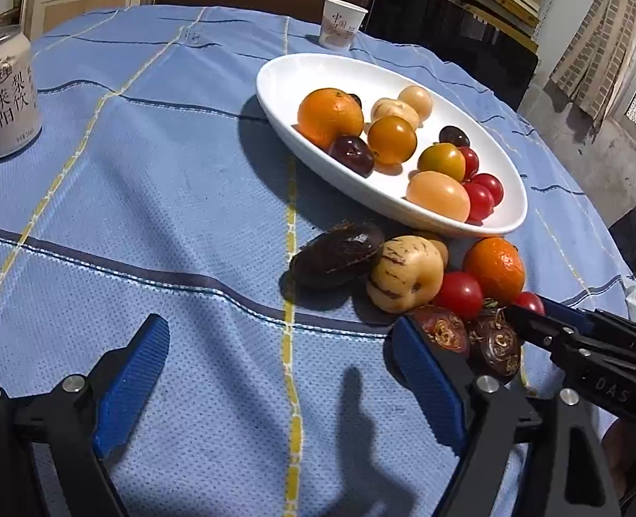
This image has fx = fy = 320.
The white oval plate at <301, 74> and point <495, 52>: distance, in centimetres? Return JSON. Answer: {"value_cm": 148.8}
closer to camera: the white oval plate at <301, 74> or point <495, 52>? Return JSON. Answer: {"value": "white oval plate at <301, 74>"}
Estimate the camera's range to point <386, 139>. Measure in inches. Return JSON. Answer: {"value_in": 8.4}
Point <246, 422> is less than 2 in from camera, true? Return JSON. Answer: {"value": false}
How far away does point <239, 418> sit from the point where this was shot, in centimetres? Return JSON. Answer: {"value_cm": 11.3}
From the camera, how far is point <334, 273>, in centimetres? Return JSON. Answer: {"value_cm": 13.8}
